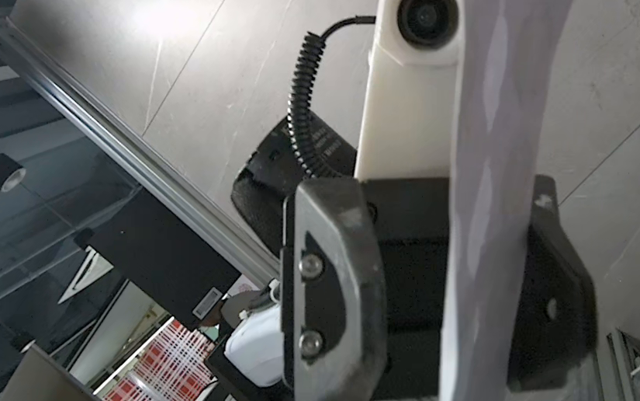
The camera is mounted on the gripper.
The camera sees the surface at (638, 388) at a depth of 56.0cm.
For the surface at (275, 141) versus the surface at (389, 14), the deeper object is the surface at (275, 141).
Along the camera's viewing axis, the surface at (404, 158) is 18.6cm out.
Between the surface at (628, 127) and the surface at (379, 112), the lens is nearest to the surface at (379, 112).
